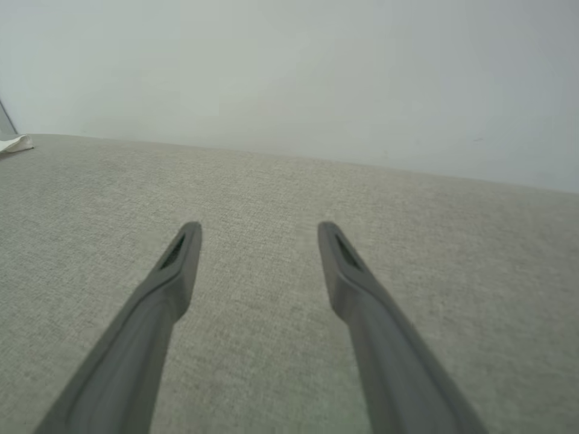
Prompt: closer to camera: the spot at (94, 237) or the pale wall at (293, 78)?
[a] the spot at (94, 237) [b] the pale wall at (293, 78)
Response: a

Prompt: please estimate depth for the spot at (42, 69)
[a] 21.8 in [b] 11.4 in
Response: a

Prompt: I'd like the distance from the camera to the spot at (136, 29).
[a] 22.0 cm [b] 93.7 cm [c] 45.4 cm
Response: c

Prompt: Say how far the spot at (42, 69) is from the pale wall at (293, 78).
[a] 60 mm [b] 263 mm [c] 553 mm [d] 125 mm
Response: c

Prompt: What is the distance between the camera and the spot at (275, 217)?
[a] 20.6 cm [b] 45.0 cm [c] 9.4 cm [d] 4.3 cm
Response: a

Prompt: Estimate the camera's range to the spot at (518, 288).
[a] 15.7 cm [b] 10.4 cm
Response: a

